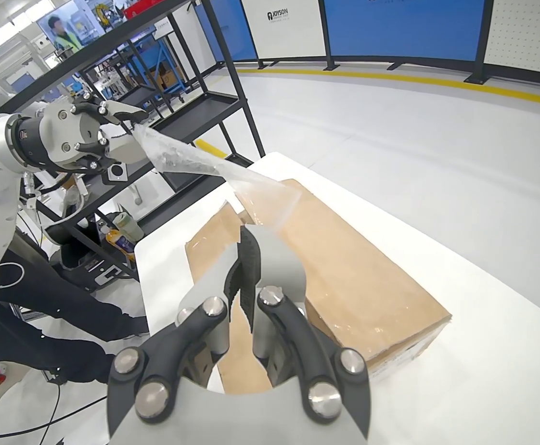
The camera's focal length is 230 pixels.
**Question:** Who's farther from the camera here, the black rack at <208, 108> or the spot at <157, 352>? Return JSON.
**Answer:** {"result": "black rack at <208, 108>"}

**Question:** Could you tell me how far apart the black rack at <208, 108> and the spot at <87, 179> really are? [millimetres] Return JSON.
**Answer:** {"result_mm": 546}

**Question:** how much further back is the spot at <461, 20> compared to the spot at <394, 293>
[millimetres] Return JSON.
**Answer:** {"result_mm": 1328}

